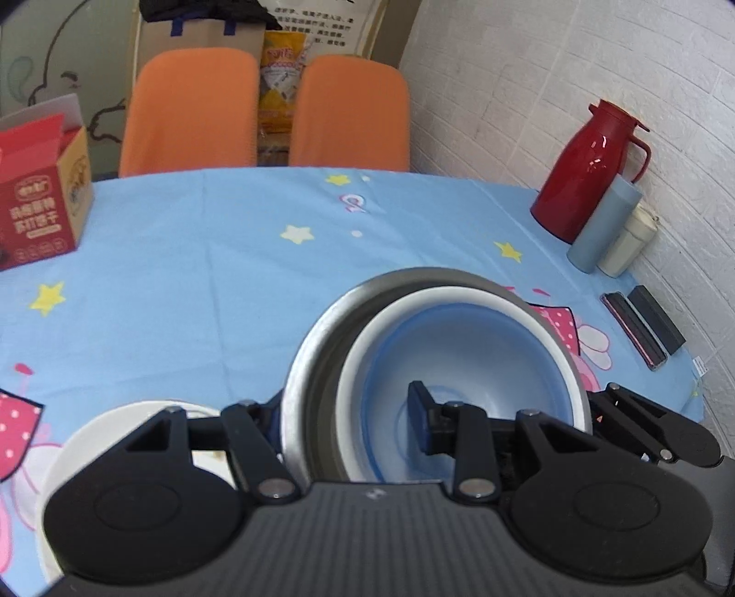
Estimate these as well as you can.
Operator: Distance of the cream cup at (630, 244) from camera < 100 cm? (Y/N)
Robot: Y
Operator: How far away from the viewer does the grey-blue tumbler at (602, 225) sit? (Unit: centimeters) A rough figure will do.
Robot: 48
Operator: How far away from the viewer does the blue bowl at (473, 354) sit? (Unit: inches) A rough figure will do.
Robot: 7
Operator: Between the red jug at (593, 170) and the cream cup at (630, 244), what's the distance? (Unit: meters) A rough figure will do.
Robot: 0.15
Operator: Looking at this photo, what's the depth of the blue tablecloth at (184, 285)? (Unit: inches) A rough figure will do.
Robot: 11
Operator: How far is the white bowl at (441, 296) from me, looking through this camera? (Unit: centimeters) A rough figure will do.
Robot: 15
